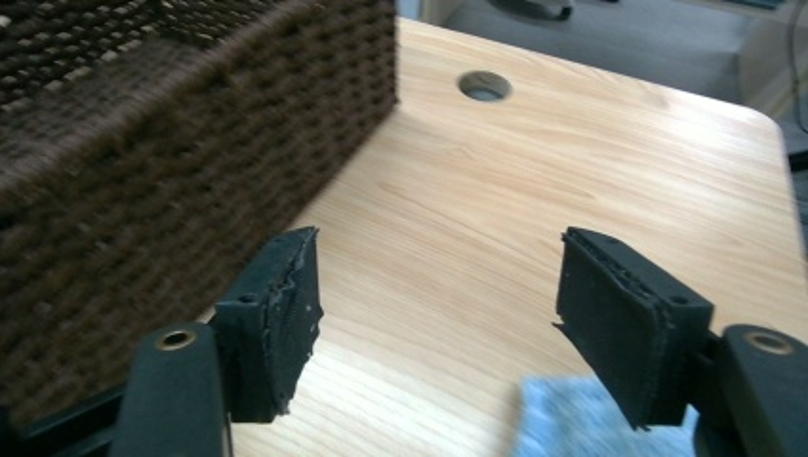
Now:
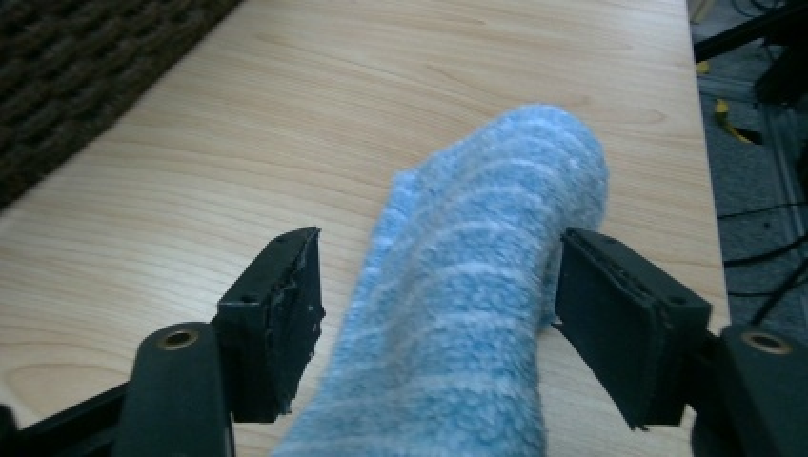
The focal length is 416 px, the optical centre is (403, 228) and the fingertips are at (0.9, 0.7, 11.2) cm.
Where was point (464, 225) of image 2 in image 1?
out of view
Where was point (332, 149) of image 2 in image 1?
[452, 328]
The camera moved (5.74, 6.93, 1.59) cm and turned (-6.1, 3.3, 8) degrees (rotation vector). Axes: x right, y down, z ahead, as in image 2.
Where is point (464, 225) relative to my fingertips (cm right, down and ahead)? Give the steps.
Same point in image 1: out of view, so can't triangulate
Depth by eye ~ 12.2 cm
Right of the camera = (x - centre x) * depth / focal length = (464 - 403) * 12.2 / 416 = 1.8 cm
Down from the camera = (y - centre y) * depth / focal length = (225 - 228) * 12.2 / 416 = -0.1 cm
Offset = (right, down, depth) - fingertips = (1.8, -0.1, 12.2) - (0.9, 0.7, 11.2) = (0.9, -0.8, 1.0) cm
Would the fingertips close on that exact spot? maybe
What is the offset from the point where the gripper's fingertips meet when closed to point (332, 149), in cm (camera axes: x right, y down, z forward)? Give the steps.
Same point in image 1: (452, 328)
Lens distortion: small
With the camera's turn undone = (452, 328) rotated by (6.1, -3.3, -8) degrees = (437, 276)
Shift in y = 276 - 149 = 127 px
Pixels from centre = 276 - 228 = 48 px
Depth = (focal length * move down - pixels from centre * move ahead) / shift = (416 * 6.93 - 48 * 1.59) / 127 = (2882.88 - 76.32) / 127 = 2806.56 / 127 = 22.1 cm
Right of the camera = (x - centre x) * depth / focal length = (332 - 403) * 22.1 / 416 = -3.8 cm
Down from the camera = (y - centre y) * depth / focal length = (149 - 228) * 22.1 / 416 = -4.2 cm
Offset = (right, down, depth) - fingertips = (-3.8, -4.2, 22.1) - (0.9, 0.7, 11.2) = (-4.7, -4.9, 10.9) cm
Would the fingertips close on that exact spot? no
